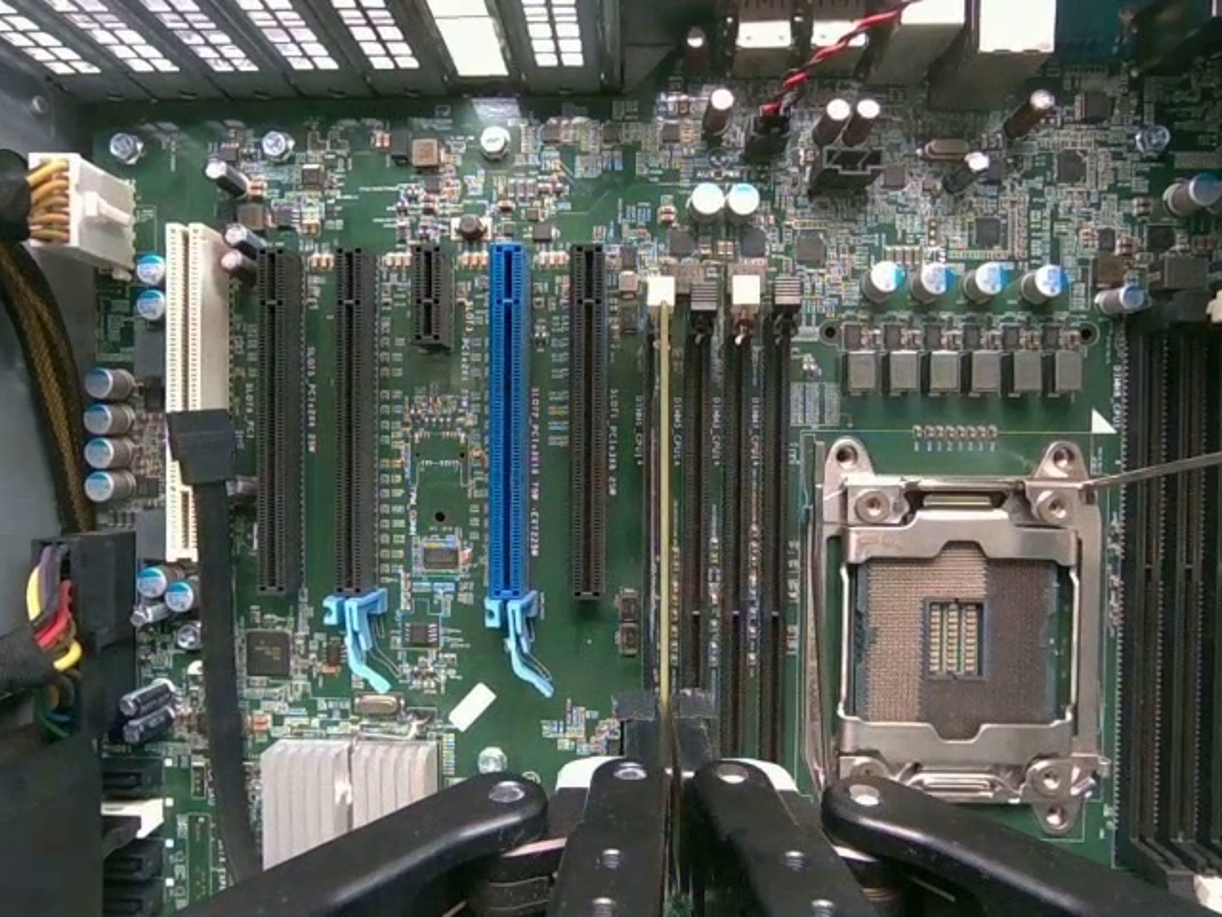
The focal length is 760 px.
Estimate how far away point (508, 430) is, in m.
0.193
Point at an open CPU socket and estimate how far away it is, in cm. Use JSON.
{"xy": [957, 629], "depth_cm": 19.4}
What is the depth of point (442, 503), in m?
0.201
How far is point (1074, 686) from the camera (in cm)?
19.1
